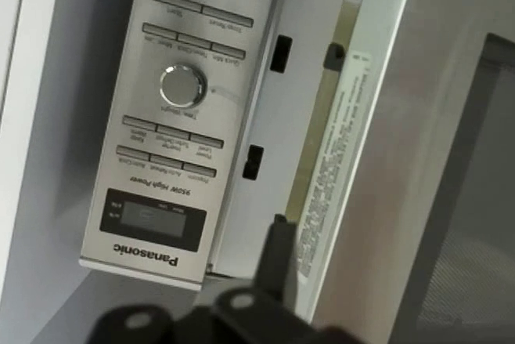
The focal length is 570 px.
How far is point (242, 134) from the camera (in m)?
0.39
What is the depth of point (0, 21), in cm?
34.8
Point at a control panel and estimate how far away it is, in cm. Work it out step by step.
Position in the image: (181, 88)
Opposite edges: (118, 75), (251, 104)
Size in the image = √((251 - 118)² + (104 - 75)²) = 136 px
True size ≈ 8.7 cm
Distance from the camera = focal length × true size / size in the image = 570 × 8.7 / 136 = 36.5 cm
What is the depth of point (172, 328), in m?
0.11
